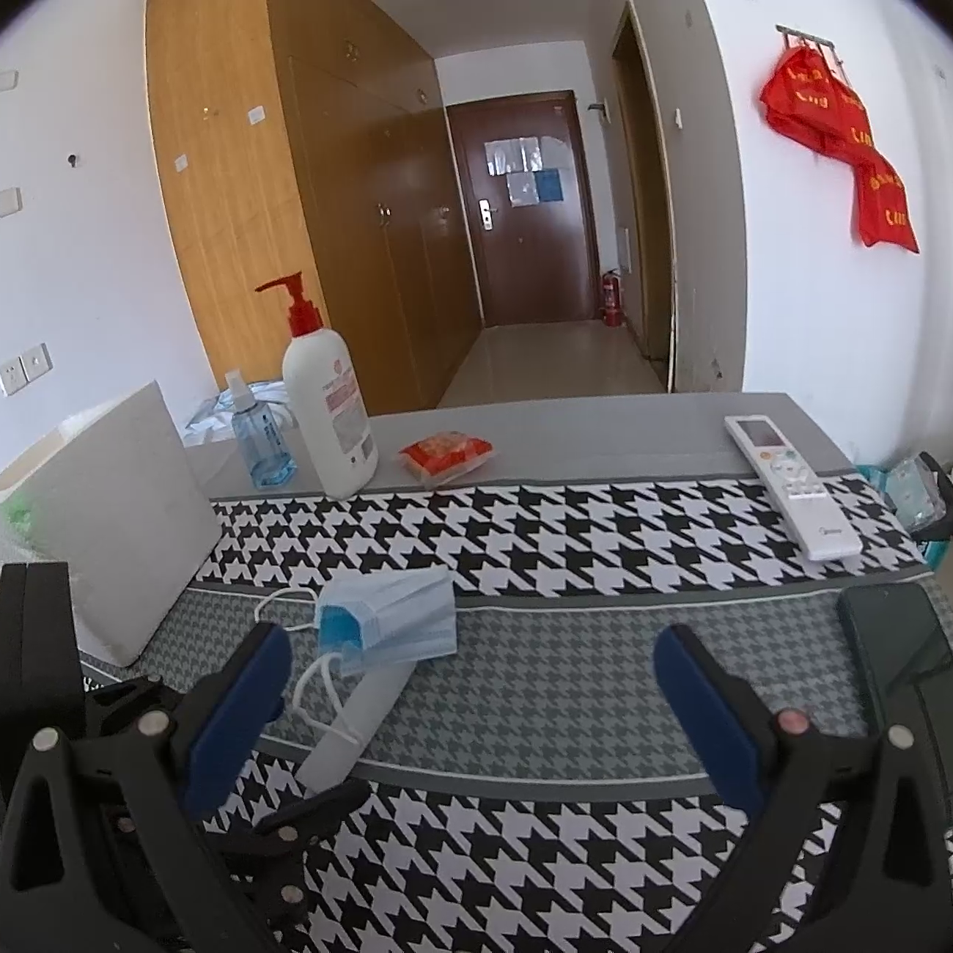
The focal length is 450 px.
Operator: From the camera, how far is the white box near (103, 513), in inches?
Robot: 9.5
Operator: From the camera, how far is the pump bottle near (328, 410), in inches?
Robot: 13.7
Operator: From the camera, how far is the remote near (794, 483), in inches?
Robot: 10.6
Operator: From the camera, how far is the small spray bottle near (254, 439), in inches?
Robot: 16.2
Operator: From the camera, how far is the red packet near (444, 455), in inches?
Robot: 14.7
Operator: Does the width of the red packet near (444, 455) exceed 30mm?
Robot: yes
